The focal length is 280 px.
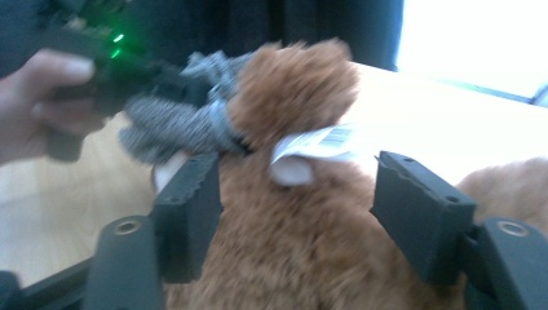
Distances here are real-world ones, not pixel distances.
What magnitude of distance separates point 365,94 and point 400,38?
1.563m

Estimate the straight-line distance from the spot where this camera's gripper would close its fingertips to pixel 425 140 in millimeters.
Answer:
282

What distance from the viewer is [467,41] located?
1536mm

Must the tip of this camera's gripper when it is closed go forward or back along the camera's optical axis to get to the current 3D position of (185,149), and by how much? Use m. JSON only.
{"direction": "forward", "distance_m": 0.098}

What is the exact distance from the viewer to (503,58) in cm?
146.5

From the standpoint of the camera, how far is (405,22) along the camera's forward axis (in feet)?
5.613

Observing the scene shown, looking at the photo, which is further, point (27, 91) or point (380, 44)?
point (380, 44)

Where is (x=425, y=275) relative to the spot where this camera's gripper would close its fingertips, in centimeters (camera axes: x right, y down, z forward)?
(3.0, 2.4, -4.1)

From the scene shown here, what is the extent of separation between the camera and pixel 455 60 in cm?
161.7

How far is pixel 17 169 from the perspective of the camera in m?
0.383

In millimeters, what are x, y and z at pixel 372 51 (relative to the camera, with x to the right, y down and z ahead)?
(581, -607, 1638)

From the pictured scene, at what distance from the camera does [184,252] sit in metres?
0.066

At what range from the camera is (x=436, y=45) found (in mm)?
1653

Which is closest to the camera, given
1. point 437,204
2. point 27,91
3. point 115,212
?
point 437,204

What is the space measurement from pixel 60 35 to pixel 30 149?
10.3cm

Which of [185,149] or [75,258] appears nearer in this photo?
[185,149]

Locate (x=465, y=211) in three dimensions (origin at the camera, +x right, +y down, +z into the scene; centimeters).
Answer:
(4.5, 1.3, 6.6)

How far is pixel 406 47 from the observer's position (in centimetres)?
177.8

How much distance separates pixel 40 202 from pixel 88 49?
9.01 inches

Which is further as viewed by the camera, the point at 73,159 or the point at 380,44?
the point at 380,44

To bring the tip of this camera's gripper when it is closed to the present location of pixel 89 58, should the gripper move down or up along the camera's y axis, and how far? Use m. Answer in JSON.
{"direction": "up", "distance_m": 0.074}

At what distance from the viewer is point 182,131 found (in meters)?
0.202

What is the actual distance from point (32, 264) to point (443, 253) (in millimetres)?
329

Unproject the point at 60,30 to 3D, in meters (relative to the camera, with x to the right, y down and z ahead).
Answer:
(-0.151, -0.088, 0.197)

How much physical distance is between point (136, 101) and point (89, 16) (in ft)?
0.252

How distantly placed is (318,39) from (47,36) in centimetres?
153.7

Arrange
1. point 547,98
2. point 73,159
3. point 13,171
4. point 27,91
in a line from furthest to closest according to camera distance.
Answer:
point 547,98
point 13,171
point 73,159
point 27,91
